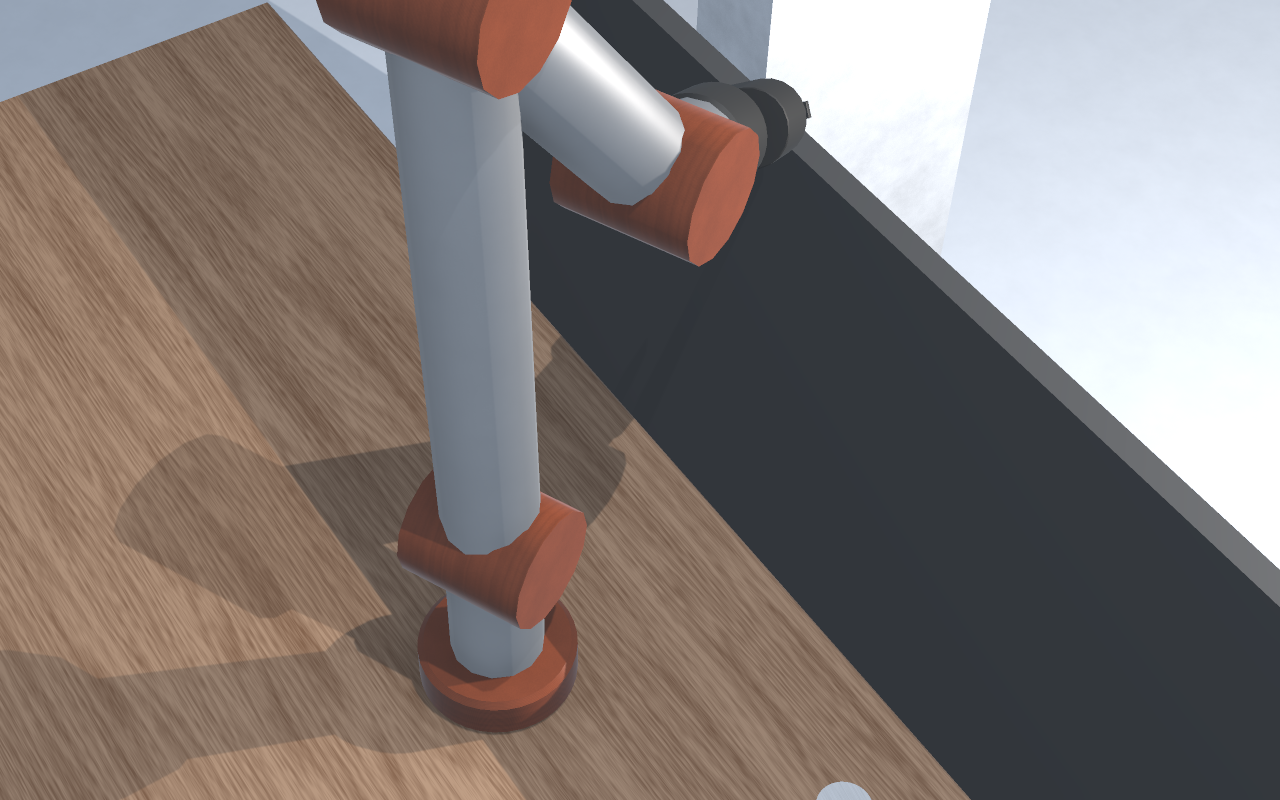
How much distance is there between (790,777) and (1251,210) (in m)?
1.858

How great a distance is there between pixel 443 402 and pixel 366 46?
2092mm

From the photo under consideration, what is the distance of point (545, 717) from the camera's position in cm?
133.1

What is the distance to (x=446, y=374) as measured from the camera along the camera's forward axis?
1.085m

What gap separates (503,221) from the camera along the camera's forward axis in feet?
3.286

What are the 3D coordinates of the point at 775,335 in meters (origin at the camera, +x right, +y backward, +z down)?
(0.106, -1.560, -0.050)

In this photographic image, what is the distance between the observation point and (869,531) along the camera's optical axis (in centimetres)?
156.5

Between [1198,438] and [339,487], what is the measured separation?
4.923 feet

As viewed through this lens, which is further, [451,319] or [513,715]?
[513,715]

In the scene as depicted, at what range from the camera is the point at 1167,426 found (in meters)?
2.632

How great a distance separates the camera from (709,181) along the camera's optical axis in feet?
3.521

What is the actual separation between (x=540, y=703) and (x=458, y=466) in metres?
0.235

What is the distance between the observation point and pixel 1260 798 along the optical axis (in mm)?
1267

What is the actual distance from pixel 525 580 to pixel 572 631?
14.7cm

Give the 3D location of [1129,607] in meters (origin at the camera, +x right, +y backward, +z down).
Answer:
(0.319, -1.302, 0.135)

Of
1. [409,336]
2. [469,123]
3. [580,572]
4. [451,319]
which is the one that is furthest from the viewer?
[409,336]

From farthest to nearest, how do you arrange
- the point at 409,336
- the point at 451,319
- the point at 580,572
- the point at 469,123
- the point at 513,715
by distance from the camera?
the point at 409,336
the point at 580,572
the point at 513,715
the point at 451,319
the point at 469,123

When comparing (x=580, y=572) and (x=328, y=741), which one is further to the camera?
(x=580, y=572)

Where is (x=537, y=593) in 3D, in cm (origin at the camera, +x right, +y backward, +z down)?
(-6.3, -123.2, 11.9)

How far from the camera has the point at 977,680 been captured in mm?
1519

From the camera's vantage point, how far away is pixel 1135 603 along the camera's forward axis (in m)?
1.294

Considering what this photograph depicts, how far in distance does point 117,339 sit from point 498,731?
46.9 cm
